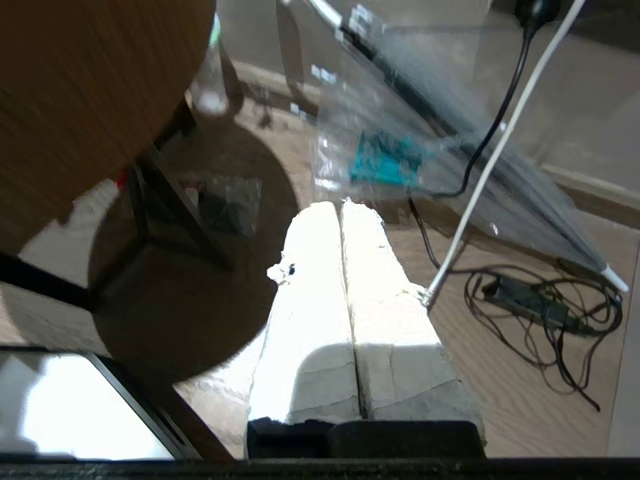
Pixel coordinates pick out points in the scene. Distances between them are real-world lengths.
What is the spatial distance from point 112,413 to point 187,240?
34.1 centimetres

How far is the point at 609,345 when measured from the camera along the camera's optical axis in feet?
2.27

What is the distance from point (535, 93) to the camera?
1.871 ft

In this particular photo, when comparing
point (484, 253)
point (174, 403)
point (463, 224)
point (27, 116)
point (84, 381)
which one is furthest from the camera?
point (484, 253)

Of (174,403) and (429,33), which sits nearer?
(429,33)

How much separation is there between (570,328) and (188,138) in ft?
2.34

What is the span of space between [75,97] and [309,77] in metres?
0.54

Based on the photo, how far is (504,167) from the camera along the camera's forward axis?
57.8 centimetres

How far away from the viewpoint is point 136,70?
0.759 ft

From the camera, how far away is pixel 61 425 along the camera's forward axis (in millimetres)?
391

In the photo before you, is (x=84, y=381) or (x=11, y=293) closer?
(x=84, y=381)

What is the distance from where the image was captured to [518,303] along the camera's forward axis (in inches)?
26.54

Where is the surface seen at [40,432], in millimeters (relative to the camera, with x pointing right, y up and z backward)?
(-266, -182, -389)

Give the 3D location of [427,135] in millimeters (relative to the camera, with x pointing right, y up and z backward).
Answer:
(138, 137, -571)

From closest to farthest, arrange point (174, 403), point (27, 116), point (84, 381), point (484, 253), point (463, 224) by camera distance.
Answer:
point (27, 116) → point (84, 381) → point (463, 224) → point (174, 403) → point (484, 253)

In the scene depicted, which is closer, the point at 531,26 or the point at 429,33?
the point at 531,26

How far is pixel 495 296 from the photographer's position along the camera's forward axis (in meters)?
0.67

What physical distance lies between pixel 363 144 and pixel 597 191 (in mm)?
404

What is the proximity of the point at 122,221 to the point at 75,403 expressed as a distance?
15.50 inches

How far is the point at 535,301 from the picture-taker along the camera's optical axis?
0.68 metres

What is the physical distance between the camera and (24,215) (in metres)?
0.24

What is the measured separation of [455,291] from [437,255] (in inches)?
2.53

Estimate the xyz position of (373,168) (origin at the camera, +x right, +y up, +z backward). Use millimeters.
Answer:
(72, 99, -603)
